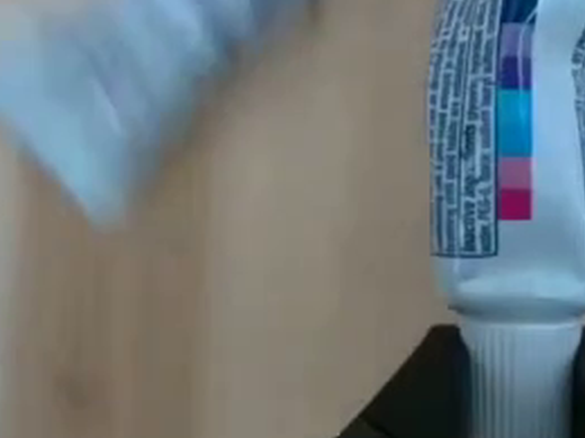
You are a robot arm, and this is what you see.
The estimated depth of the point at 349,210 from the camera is 0.143 m.
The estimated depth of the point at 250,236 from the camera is 0.147 m.
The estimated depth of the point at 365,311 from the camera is 0.141 m.
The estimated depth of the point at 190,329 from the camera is 0.148 m.
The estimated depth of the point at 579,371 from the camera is 0.084 m.
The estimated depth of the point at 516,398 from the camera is 0.087 m.
